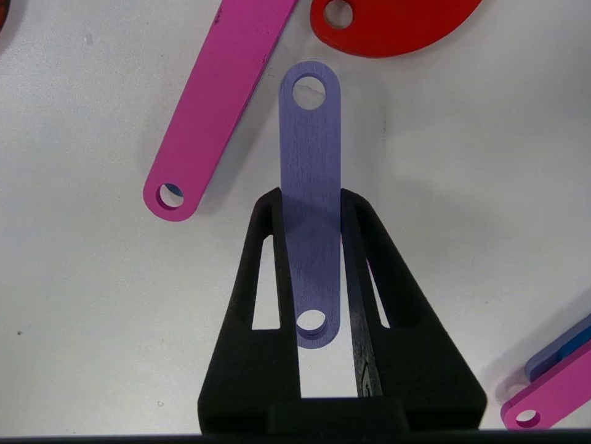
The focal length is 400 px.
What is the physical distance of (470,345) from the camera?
0.17 meters

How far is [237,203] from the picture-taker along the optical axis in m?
0.15

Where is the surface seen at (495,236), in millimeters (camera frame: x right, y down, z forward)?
(75, 5, 151)

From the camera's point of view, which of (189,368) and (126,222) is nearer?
(126,222)

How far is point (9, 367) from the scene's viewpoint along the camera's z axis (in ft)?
0.58

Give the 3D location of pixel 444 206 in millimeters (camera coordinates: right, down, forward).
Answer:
(55, -6, 148)

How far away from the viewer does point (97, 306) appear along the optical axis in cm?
16.5

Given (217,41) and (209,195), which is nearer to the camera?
(217,41)

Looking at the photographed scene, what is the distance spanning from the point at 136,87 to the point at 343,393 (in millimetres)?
150

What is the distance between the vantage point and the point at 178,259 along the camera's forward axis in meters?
0.16

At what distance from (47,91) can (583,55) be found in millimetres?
182

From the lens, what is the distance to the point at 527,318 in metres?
0.16

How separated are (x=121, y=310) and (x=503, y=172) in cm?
15.9

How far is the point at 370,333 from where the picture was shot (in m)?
0.08

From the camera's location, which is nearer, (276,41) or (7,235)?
(276,41)

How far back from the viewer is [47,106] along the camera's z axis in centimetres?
13.9

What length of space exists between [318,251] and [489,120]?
0.08 m

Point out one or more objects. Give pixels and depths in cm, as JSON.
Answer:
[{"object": "short purple strip", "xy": [311, 185], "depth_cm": 11.7}, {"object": "pink strip", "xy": [213, 110], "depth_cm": 13.0}]
